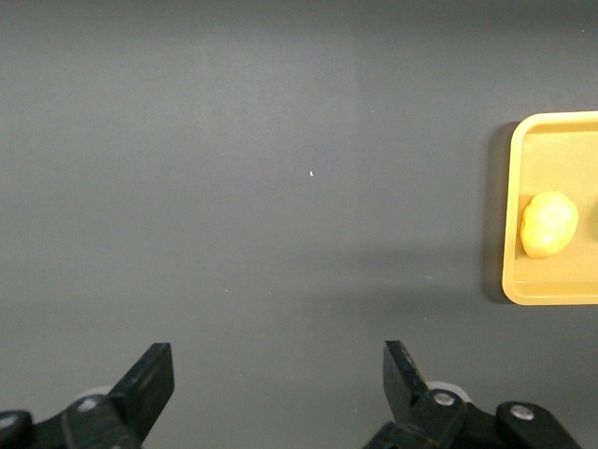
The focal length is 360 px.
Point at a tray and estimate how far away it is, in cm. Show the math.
Location: (561, 293)
Endpoints: (550, 113), (550, 304)
Size in pixels = 304 - 113 = 191 px
Actual size ~ 26.2 cm
Depth = focal length * actual size / size in pixels = 360 * 26.2 / 191 = 49.4 cm
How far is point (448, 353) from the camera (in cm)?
55.6
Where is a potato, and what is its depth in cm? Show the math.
Location: (548, 223)
Endpoints: (549, 192), (549, 256)
Size in pixels = 256 - 192 = 64 px
Actual size ~ 8.7 cm
Depth = focal length * actual size / size in pixels = 360 * 8.7 / 64 = 48.9 cm
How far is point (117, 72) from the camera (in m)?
0.506
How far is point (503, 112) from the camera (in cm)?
49.2
